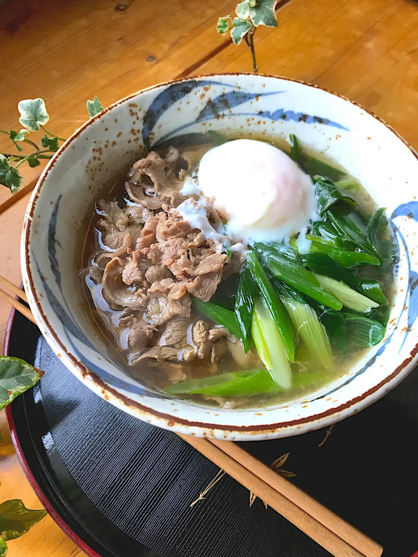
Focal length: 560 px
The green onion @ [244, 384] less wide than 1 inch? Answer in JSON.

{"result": true}

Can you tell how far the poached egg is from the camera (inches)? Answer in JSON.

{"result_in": 11.0}

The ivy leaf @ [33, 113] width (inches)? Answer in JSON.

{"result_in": 0.7}

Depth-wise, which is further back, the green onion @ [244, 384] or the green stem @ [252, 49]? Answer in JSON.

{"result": "green stem"}

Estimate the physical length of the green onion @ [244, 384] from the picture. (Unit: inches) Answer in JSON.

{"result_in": 2.8}

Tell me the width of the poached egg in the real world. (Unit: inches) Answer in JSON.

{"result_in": 2.0}

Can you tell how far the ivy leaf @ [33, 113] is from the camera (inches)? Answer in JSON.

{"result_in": 11.3}

